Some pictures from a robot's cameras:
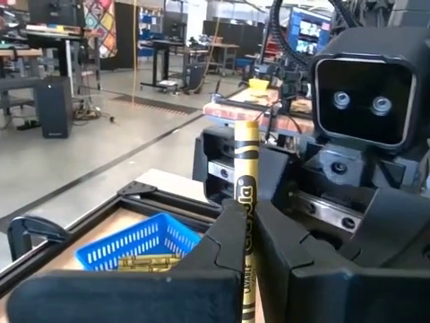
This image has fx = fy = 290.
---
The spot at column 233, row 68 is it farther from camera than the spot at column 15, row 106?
Yes.
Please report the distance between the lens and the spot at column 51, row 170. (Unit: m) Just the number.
2.53
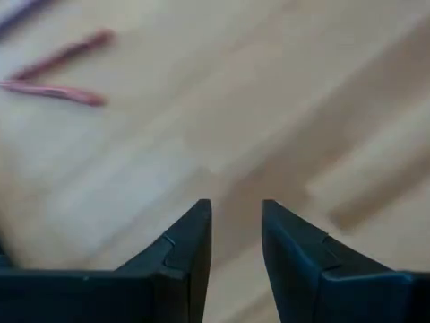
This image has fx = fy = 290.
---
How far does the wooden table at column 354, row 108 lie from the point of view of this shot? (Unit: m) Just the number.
0.20
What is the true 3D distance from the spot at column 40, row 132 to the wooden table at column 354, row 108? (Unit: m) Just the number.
0.24
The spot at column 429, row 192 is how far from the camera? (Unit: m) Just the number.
0.19
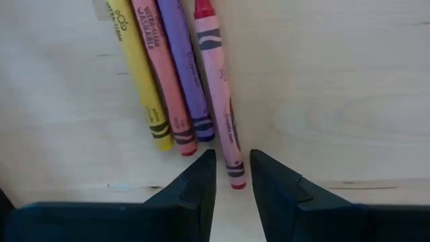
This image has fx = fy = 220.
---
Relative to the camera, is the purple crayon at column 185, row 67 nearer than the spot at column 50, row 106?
Yes.
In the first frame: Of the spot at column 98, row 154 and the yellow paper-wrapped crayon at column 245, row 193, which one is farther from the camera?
spot at column 98, row 154
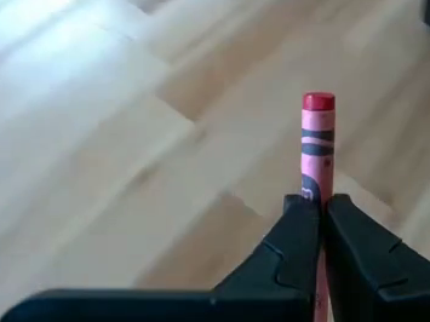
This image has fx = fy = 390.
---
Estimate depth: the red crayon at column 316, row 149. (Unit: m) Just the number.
0.09
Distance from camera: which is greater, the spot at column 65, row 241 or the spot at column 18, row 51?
spot at column 18, row 51
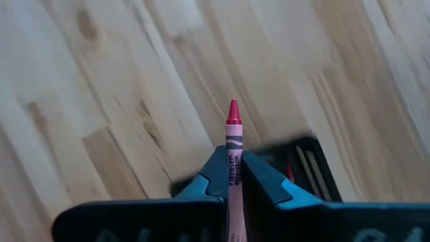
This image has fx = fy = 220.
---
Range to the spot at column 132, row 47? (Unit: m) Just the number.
0.21
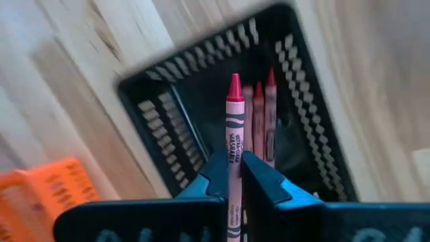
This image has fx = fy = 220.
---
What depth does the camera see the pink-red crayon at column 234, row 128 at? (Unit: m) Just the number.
0.10
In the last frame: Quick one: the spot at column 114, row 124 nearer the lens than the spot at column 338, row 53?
No.
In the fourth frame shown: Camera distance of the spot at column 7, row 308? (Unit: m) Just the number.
0.21
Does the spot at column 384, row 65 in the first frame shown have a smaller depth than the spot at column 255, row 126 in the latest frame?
Yes.
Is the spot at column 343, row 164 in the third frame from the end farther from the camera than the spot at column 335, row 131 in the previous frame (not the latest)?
Yes.
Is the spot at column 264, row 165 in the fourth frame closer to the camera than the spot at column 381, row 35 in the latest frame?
No.
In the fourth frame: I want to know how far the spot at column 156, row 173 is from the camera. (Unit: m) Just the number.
0.23
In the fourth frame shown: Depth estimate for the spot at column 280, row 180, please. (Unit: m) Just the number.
0.22
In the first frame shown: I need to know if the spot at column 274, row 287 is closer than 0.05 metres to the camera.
No.
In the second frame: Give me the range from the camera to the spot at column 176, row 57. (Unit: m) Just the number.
0.22
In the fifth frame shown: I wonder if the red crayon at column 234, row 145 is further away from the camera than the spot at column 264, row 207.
Yes.
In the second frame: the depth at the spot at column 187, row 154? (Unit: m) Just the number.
0.22
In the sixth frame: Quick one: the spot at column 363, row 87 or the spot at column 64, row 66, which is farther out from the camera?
spot at column 64, row 66
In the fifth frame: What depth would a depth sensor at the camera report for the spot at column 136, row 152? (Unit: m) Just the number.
0.23
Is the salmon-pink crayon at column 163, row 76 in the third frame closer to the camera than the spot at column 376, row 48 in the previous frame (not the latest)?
Yes.
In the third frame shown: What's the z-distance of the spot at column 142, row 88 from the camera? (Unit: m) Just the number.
0.09
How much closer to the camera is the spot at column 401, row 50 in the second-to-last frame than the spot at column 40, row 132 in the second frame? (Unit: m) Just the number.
0.06
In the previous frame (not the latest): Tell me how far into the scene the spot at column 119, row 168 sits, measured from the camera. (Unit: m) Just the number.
0.23
